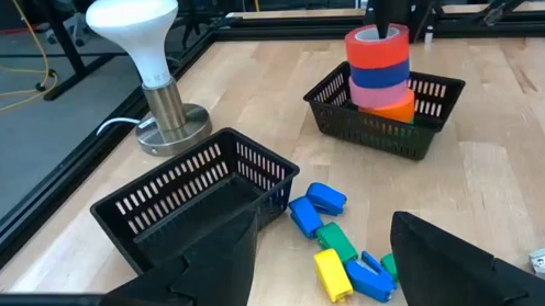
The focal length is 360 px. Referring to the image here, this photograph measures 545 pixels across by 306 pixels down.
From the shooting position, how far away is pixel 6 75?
11.149 feet

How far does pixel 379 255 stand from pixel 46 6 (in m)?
3.46

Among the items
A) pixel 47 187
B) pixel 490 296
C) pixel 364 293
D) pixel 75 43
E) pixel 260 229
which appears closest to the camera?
pixel 490 296

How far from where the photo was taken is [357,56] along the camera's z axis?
1.198 ft

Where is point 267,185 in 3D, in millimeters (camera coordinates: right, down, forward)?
(-5, 34, 367)

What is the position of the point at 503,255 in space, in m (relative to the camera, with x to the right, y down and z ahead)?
(0.194, 0.086, 0.284)

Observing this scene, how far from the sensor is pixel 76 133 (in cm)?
237.4

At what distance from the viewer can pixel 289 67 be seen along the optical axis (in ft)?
2.04

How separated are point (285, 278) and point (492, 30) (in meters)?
0.58

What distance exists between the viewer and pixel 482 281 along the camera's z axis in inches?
2.41

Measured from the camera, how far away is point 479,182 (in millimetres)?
350

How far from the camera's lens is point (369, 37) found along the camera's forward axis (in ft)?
1.23

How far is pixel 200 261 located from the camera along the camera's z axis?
0.07 m

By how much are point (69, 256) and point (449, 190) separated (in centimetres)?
38.4

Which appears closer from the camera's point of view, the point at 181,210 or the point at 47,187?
the point at 181,210

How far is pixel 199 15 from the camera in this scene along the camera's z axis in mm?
3310

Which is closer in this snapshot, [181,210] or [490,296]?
[490,296]

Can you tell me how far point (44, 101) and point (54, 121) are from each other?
42.2 cm

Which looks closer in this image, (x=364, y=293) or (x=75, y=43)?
(x=364, y=293)

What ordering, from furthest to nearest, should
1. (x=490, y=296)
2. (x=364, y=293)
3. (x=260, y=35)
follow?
(x=260, y=35) > (x=364, y=293) > (x=490, y=296)

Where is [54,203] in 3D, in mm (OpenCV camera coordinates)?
(-247, 58, 411)

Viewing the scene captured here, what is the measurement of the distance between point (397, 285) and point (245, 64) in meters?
0.49

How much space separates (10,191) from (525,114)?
233.5cm
